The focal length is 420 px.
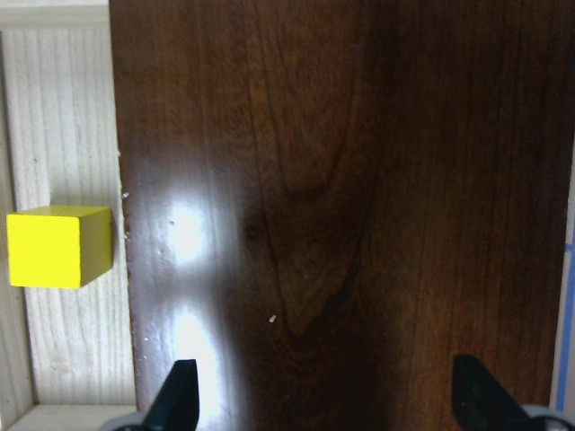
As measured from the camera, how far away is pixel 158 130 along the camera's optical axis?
230 millimetres

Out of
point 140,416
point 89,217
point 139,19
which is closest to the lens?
point 139,19

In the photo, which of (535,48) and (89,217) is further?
(89,217)

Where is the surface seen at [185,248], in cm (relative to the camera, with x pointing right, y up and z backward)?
(-6.0, -1.8, -24.0)

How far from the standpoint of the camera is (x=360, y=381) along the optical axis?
0.841 ft

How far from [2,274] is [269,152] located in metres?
0.240

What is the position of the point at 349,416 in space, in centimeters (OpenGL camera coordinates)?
(3.7, -12.4, -26.0)

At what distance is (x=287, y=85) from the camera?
0.749 ft

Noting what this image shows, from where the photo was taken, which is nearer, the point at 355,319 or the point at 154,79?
the point at 154,79

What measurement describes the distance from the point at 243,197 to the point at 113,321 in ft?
0.595

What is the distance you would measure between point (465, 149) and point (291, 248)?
0.114 metres

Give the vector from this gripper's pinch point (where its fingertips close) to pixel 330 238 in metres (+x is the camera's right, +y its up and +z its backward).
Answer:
(0.011, 0.045, -0.082)

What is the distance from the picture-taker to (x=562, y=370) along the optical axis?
493 mm

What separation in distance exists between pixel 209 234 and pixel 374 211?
0.314 feet

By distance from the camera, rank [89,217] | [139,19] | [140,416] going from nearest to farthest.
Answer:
[139,19] < [140,416] < [89,217]

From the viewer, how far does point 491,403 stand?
115mm

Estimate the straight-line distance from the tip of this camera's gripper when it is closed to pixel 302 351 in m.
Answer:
0.095

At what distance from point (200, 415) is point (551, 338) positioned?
220 millimetres

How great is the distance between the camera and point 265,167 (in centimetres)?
23.5

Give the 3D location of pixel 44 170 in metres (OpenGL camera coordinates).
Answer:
(-0.188, 0.036, -0.319)

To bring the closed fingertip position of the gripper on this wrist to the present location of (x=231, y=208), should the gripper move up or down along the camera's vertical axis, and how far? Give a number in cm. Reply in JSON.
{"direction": "up", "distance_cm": 6.2}

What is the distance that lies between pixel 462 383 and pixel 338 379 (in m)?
0.130

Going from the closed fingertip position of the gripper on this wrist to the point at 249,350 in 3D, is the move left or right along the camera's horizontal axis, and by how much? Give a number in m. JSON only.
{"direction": "left", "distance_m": 0.037}

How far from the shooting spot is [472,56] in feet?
0.750

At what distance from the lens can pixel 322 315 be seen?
24.9 cm

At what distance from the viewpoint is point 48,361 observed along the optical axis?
0.343m
